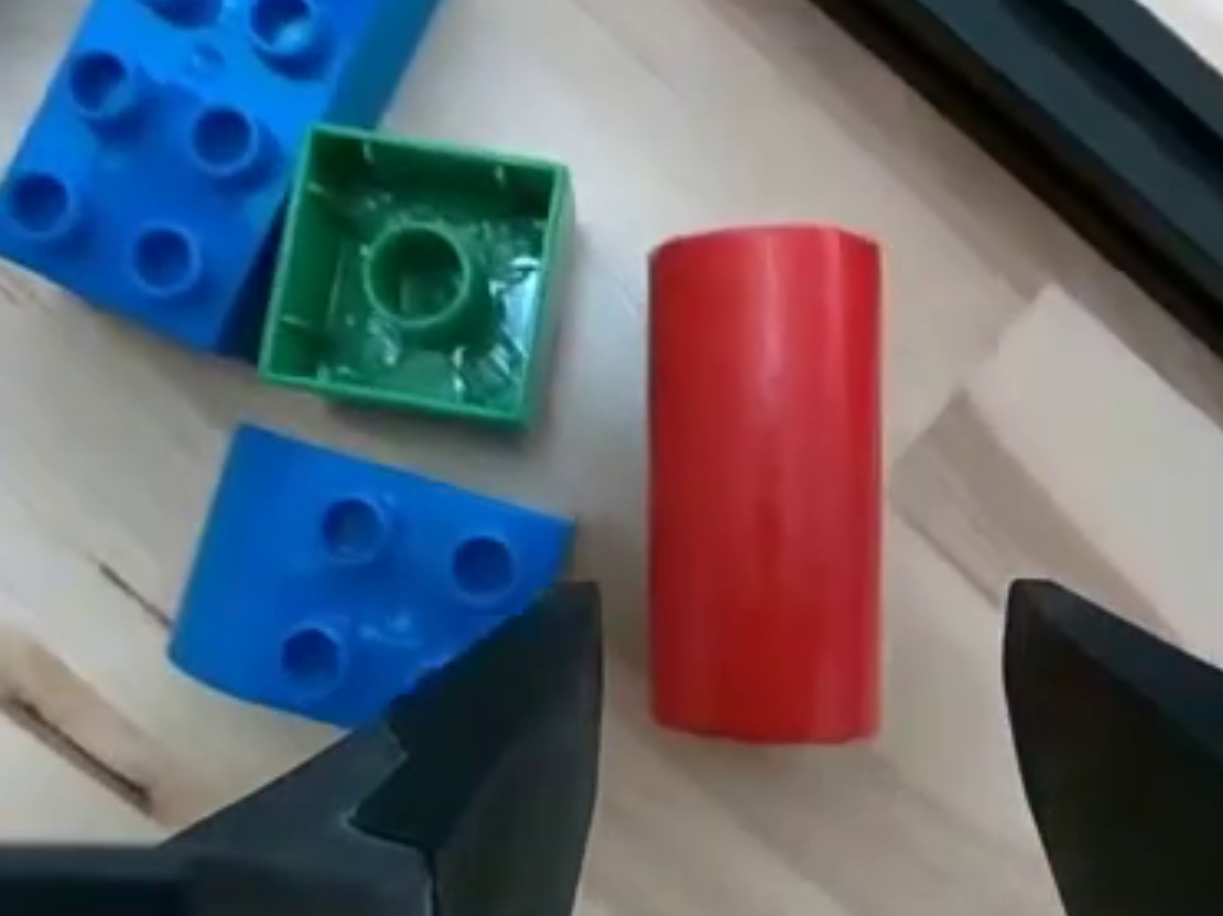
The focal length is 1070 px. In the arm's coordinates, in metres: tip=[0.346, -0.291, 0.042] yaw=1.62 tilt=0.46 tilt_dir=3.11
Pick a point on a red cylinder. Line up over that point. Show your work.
Red cylinder: at (765, 477)
Going straight down, the gripper lands at: (784, 621)
Gap right in the image ≈ -0.002 m
Gap up in the image ≈ 0.016 m
Image right, in the arm's axes = (cos(yaw), sin(yaw)) = (cos(1.62), sin(1.62)) = (-0.049, 0.999)
Image up, in the arm's axes = (-sin(yaw), cos(yaw)) = (-0.999, -0.049)
Move = gap right × image right + gap up × image up = -0.002 × (-0.049, 0.999) + 0.016 × (-0.999, -0.049) = (-0.016, -0.003) m
Goal = tip + move = (0.346, -0.291) + (-0.016, -0.003) = (0.330, -0.294) m
Distance to move = √((-0.016)² + (-0.003)²) = 0.016 m
Lined up before moving (within 0.02 m)? 0.016 < 0.02, so yes
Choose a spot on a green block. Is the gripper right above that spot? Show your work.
Green block: at (411, 272)
Going straight down, the gripper lands at: (784, 621)
Gap right in the image ≈ -0.045 m
Gap up in the image ≈ 0.042 m
Image right, in the arm's axes = (cos(yaw), sin(yaw)) = (cos(1.62), sin(1.62)) = (-0.049, 0.999)
Image up, in the arm's axes = (-sin(yaw), cos(yaw)) = (-0.999, -0.049)
Move = gap right × image right + gap up × image up = -0.045 × (-0.049, 0.999) + 0.042 × (-0.999, -0.049) = (-0.040, -0.047) m
Goal = tip + move = (0.346, -0.291) + (-0.040, -0.047) = (0.306, -0.338) m
Distance to move = √((-0.040)² + (-0.047)²) = 0.062 m
Lined up (within 0.02 m)? 0.062 ≥ 0.02, so no
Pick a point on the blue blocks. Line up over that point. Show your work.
Blue blocks: at (213, 54)
Going straight down, the gripper lands at: (784, 621)
Gap right in the image ≈ -0.069 m
Gap up in the image ≈ 0.068 m
Image right, in the arm's axes = (cos(yaw), sin(yaw)) = (cos(1.62), sin(1.62)) = (-0.049, 0.999)
Image up, in the arm's axes = (-sin(yaw), cos(yaw)) = (-0.999, -0.049)
Move = gap right × image right + gap up × image up = -0.069 × (-0.049, 0.999) + 0.068 × (-0.999, -0.049) = (-0.065, -0.072) m
Goal = tip + move = (0.346, -0.291) + (-0.065, -0.072) = (0.281, -0.363) m
Distance to move = √((-0.065)² + (-0.072)²) = 0.097 m
Lined up before moving (within 0.02 m)? 0.097 ≥ 0.02, so no
